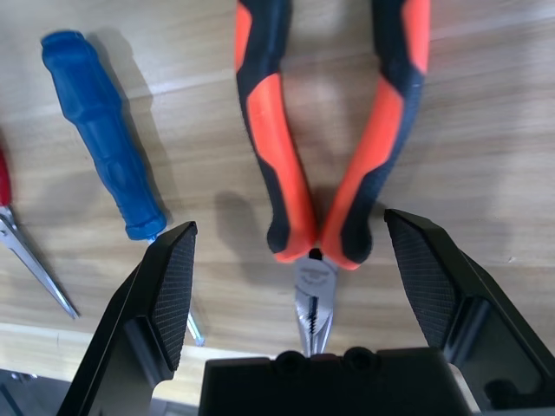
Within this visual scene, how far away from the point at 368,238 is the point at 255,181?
5.1 cm

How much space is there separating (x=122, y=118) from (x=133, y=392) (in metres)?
0.111

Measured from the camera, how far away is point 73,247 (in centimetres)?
19.7

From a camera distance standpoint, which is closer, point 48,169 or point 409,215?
point 409,215

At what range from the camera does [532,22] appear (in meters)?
0.094

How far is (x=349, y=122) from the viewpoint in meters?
0.120

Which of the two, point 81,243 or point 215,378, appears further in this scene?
point 81,243

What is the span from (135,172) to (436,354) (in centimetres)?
13.1

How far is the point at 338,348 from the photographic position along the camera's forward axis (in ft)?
0.556

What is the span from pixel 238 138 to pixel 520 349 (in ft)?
0.355

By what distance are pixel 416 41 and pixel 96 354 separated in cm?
10.9

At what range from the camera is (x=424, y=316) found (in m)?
0.101

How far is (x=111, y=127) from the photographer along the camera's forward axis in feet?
0.461

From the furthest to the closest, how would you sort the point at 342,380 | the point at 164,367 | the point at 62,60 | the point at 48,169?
the point at 48,169, the point at 62,60, the point at 164,367, the point at 342,380

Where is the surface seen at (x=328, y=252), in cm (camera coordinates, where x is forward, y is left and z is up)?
(12.6, -2.0, -1.7)

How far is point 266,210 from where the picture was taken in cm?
14.5

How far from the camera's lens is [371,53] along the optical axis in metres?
0.109

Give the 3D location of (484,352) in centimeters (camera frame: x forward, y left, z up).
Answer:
(8.0, -5.0, -3.4)

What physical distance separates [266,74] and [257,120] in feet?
0.048

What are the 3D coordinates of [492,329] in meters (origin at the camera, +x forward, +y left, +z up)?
(0.077, -0.050, -0.028)

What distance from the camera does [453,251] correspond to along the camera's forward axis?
9.3cm

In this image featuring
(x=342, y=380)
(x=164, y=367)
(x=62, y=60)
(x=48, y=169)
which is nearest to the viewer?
(x=342, y=380)

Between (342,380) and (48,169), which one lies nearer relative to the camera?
(342,380)
